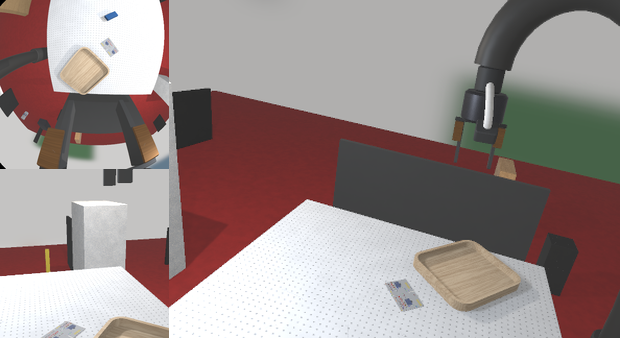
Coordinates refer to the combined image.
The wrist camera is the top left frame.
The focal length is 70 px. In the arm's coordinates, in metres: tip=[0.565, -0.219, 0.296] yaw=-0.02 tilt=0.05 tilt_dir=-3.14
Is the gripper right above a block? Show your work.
Block: pixel (111, 15)
Where the gripper would land: (94, 62)
Gap right in the picture ~ 0.070 m
Gap up in the picture ~ 0.243 m
Picture right, in the arm's axes = (cos(yaw), sin(yaw)) = (cos(-0.02), sin(-0.02)) = (1.000, -0.020)
Picture up, in the arm's axes = (-sin(yaw), cos(yaw)) = (0.020, 1.000)
Move = gap right * picture right + gap up * picture up = 0.070 * (1.000, -0.020) + 0.243 * (0.020, 1.000) = (0.075, 0.242) m
Target = tip + move = (0.565, -0.219) + (0.075, 0.242) = (0.640, 0.023) m
Distance to move = sqrt(0.075**2 + 0.242**2) = 0.253 m
Lined up (within 0.02 m)? 0.253 >= 0.02, so no
